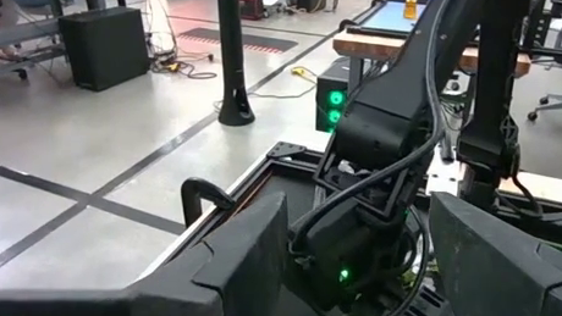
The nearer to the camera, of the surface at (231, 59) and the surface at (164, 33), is the surface at (231, 59).
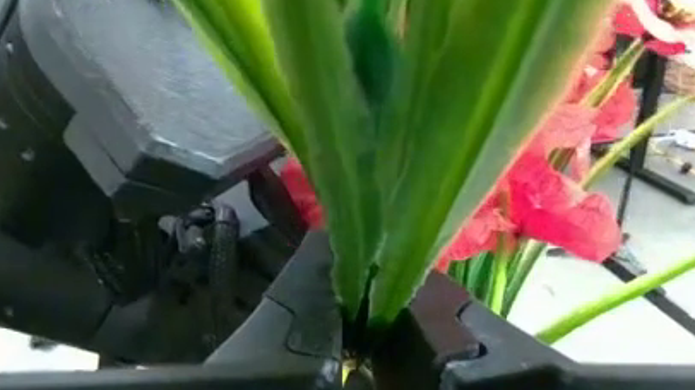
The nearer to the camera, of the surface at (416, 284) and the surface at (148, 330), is the surface at (416, 284).
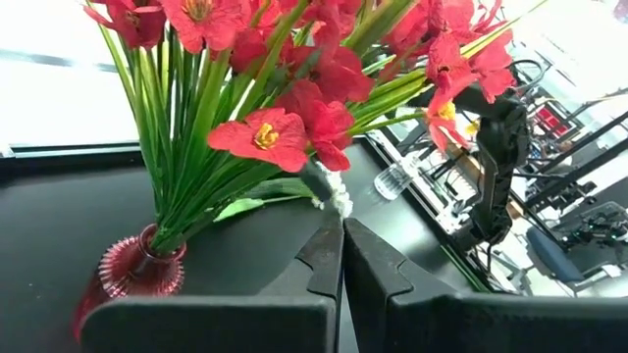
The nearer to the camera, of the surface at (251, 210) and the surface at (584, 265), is the surface at (251, 210).
